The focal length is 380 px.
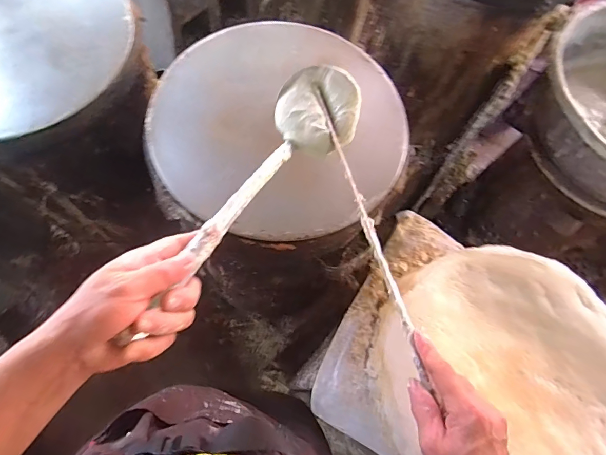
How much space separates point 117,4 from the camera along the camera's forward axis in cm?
63.8

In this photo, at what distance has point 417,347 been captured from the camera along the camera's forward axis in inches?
14.26

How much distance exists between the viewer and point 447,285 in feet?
2.01

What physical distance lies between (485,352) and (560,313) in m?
0.13

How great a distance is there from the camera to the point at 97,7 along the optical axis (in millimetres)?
631

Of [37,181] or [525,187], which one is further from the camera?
[525,187]

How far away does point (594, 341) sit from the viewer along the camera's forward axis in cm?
58.6

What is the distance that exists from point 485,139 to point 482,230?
554mm

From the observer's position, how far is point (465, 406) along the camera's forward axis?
1.043 feet

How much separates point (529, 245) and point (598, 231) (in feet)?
0.60

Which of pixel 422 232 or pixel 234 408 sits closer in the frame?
pixel 234 408

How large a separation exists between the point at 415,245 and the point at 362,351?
0.23m

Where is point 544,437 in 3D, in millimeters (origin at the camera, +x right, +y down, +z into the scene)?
(317, 277, 533)

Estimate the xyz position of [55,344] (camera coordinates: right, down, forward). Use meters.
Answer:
(-0.166, 0.078, 0.243)

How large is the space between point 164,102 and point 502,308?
0.59 m

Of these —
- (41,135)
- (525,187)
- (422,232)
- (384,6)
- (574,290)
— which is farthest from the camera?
(525,187)

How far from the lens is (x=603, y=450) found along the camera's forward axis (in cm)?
53.8

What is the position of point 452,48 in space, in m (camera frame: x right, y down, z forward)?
(0.320, -0.389, 0.859)

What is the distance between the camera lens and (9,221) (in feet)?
2.82

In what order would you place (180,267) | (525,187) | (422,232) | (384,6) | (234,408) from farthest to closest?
(525,187) > (384,6) > (422,232) > (234,408) > (180,267)

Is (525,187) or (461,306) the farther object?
(525,187)

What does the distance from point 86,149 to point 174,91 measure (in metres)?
0.19

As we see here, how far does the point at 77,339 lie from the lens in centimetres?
24.7
